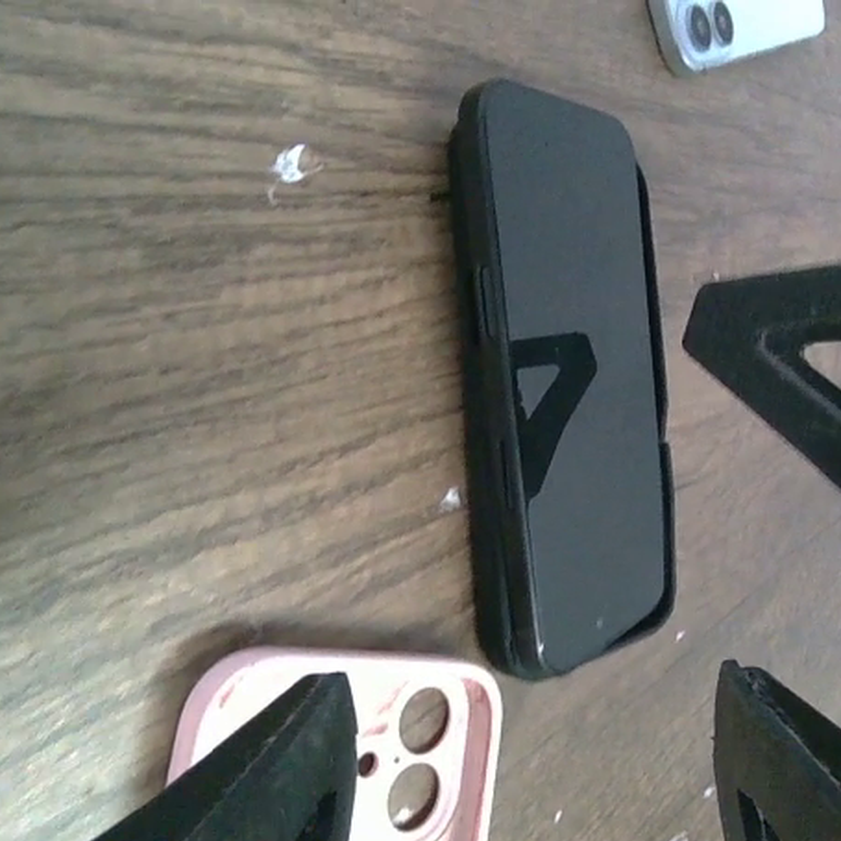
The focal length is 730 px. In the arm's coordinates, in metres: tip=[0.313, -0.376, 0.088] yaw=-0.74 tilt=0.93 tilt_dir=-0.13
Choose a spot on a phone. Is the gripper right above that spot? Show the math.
Phone: at (568, 370)
Going straight down, the gripper lands at: (266, 635)
Error right in the image: about 0.076 m
Error up in the image: about 0.060 m
Image right, in the arm's axes = (cos(yaw), sin(yaw)) = (cos(-0.74), sin(-0.74)) = (0.738, -0.674)
Image up, in the arm's axes = (-sin(yaw), cos(yaw)) = (0.674, 0.738)
Move = error right * image right + error up * image up = 0.076 * (0.738, -0.674) + 0.060 * (0.674, 0.738) = (0.097, -0.007) m
New position = tip + move = (0.313, -0.376) + (0.097, -0.007) = (0.410, -0.383) m
Length of the move = sqrt(0.097^2 + (-0.007)^2) = 0.097 m
Lined up (within 0.02 m)? 0.097 >= 0.02, so no
